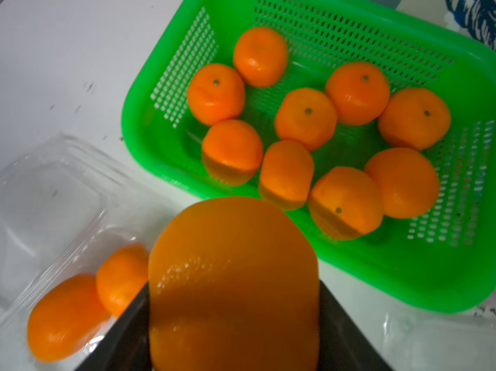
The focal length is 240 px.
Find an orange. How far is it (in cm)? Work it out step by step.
Position in the image: (234, 284)
Endpoints: (149, 284), (319, 284)
Size in the image = 319 − 149 = 170 px
Actual size ≈ 5.9 cm
Depth = focal length × actual size / size in the image = 240 × 5.9 / 170 = 8.3 cm
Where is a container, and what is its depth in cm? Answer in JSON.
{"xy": [44, 222], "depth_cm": 31.3}
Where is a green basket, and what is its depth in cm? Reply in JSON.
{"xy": [434, 259], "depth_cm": 23.9}
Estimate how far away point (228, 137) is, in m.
0.271
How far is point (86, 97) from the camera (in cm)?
35.9
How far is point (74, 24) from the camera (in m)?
0.395
